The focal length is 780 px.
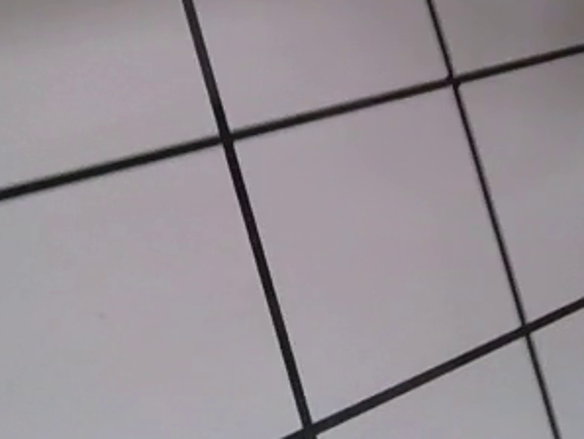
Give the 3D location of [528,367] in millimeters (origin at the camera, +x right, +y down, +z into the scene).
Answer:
(90, 56, 306)

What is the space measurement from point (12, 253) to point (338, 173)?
4.44 inches

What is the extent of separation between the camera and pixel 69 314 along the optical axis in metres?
0.228

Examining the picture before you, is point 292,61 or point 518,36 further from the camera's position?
point 518,36

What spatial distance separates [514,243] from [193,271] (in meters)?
0.134

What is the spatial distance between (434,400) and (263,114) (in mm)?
119

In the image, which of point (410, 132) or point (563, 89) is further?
point (563, 89)

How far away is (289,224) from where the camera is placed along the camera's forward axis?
0.264 m

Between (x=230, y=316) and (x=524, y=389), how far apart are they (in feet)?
0.411

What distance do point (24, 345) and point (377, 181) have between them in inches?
5.20

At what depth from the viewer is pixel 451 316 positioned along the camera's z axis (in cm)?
29.2

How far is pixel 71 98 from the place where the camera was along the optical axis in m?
0.232

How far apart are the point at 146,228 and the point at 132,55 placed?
0.055m

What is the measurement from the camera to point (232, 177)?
255 mm

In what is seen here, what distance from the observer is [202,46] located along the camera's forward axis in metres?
0.254

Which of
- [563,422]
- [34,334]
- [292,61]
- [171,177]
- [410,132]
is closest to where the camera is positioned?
[34,334]

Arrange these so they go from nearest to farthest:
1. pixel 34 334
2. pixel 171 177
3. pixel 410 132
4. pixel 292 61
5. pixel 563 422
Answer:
pixel 34 334
pixel 171 177
pixel 292 61
pixel 410 132
pixel 563 422

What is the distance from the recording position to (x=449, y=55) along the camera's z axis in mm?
302

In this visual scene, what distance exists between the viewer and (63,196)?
0.753 feet

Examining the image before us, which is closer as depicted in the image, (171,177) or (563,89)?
(171,177)

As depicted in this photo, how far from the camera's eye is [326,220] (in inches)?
10.64

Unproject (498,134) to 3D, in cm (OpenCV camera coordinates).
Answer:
(8.2, -3.4, 31.0)

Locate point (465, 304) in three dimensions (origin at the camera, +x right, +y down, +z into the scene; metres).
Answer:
(0.064, 0.031, 0.295)
